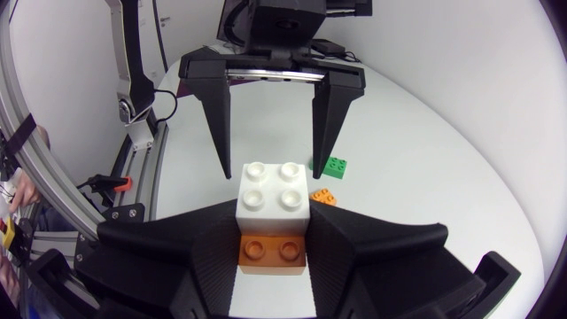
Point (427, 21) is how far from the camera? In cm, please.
45.8 centimetres.

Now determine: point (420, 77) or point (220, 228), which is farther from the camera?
Point (420, 77).

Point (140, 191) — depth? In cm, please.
29.2 centimetres.

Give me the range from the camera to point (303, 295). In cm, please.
21.0 centimetres.

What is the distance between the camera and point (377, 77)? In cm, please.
77.1 centimetres.

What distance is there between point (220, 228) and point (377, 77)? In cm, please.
91.5 centimetres.

